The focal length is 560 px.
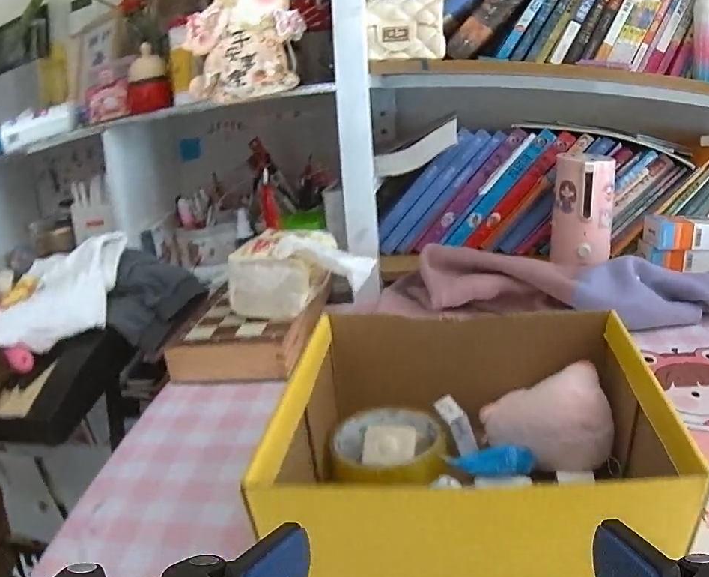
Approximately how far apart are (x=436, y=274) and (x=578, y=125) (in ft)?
1.242

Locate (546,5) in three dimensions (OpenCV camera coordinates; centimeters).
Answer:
(24.6, -41.3, 68.7)

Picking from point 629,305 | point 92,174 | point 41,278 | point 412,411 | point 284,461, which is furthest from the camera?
point 92,174

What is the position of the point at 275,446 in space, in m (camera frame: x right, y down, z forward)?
(-0.046, 0.086, 0.301)

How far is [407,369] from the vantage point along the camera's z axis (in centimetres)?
45.5

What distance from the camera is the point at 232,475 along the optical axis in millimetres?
452

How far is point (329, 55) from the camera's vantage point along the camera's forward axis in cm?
77.2

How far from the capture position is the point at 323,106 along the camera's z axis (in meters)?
0.982

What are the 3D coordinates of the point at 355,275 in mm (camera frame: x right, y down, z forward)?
(1, -14, 595)

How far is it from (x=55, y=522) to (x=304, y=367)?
1.139 m

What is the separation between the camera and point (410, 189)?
0.816 m

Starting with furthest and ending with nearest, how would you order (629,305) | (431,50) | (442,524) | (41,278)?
(41,278), (431,50), (629,305), (442,524)

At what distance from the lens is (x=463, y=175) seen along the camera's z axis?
79.3 cm

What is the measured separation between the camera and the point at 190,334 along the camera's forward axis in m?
0.628

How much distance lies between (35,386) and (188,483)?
0.327 m

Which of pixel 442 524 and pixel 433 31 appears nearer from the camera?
pixel 442 524

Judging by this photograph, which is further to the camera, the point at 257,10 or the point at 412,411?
the point at 257,10

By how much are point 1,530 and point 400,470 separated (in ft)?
1.951

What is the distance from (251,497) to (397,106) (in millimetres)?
833

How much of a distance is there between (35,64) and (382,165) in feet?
2.731

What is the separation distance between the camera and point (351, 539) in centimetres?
26.2

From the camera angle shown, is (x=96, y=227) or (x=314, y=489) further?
(x=96, y=227)

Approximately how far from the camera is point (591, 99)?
857mm
